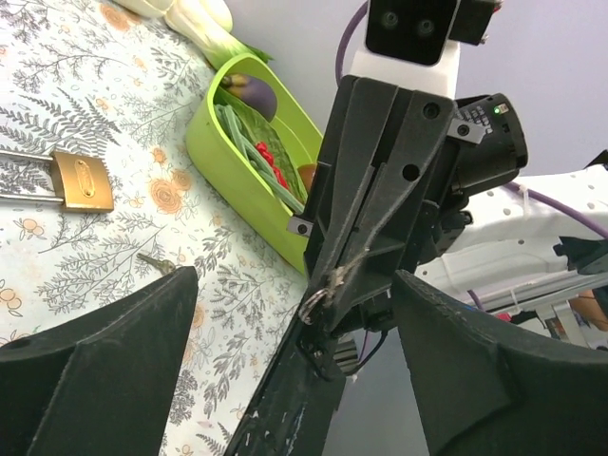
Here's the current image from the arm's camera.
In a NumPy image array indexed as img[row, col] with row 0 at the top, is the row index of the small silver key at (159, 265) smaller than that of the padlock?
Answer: no
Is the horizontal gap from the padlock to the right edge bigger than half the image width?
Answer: yes
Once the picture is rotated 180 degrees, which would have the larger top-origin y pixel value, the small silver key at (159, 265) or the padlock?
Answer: the padlock
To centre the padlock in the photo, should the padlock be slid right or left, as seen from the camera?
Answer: right
